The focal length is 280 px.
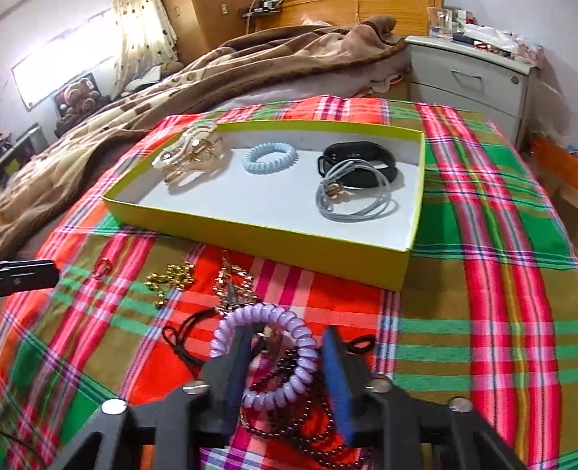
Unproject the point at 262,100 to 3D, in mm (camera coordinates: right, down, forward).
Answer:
(-61, -319, 593)

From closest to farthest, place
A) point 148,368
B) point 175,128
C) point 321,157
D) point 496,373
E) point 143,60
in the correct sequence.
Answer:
point 496,373 < point 148,368 < point 321,157 < point 175,128 < point 143,60

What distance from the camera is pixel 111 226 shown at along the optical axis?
9.79 inches

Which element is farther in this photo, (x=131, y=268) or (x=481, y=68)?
(x=481, y=68)

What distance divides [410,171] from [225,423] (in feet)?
0.75

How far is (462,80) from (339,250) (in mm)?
832

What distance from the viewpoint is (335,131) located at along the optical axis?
0.823 feet

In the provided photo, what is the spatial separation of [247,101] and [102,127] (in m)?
0.69

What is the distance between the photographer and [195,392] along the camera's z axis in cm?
6.7

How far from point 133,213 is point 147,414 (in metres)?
0.19

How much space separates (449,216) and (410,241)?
0.269ft

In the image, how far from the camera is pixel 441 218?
0.585ft

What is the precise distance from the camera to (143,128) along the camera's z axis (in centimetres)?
54.9

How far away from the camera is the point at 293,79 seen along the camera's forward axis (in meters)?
0.61

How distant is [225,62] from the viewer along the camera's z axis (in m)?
1.01

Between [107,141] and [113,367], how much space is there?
543 mm

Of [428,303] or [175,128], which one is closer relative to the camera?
[428,303]

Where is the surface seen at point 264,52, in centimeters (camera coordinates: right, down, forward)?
(-9.9, -80.3, 100.9)

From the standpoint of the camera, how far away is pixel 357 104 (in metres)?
0.34

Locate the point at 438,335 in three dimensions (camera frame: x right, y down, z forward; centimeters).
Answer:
(7.9, 5.0, 12.2)

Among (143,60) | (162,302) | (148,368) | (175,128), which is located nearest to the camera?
(148,368)

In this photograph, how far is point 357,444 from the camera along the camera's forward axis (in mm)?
58

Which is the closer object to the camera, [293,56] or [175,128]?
[175,128]
